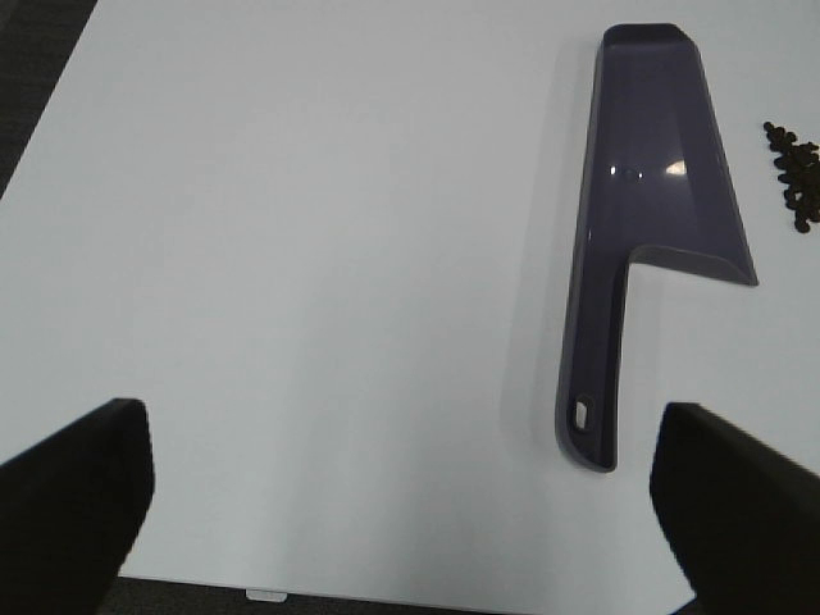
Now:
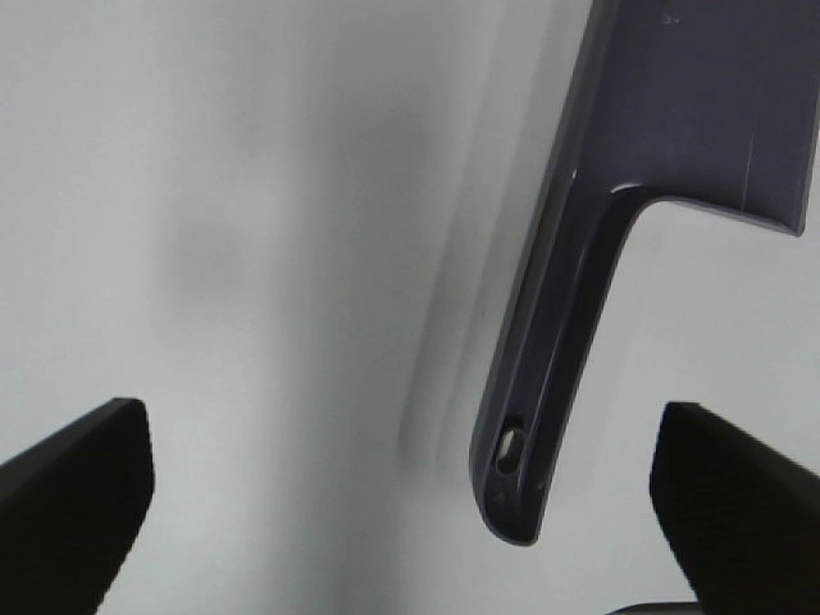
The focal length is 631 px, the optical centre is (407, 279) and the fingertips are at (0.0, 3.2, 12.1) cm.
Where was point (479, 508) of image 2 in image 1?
[567, 452]
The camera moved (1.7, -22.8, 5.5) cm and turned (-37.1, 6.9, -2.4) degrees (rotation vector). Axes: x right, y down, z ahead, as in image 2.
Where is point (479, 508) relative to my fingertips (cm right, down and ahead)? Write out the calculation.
Same point in image 1: (567, 452)
Lens distortion: small
With the camera's turn undone = (567, 452) rotated by (37.1, -6.9, 2.4) degrees = (491, 33)
Disparity in y = 33 - 508 = -475 px
Pixels from centre = 33 - 279 = -246 px
Depth = (focal length * move down - pixels from centre * move ahead) / disparity = (631 * (-22.8) - (-246) * 5.5) / (-475) = (-14386.8 - (-1353)) / (-475) = -13033.8 / (-475) = 27.4 cm
Right of the camera = (x - centre x) * depth / focal length = (479 - 407) * 27.4 / 631 = 3.1 cm
Down from the camera = (y - centre y) * depth / focal length = (508 - 279) * 27.4 / 631 = 9.9 cm
Offset = (right, down, depth) - fingertips = (3.1, 9.9, 27.4) - (0.0, 3.2, 12.1) = (3.1, 6.7, 15.3) cm
Between the fingers? no
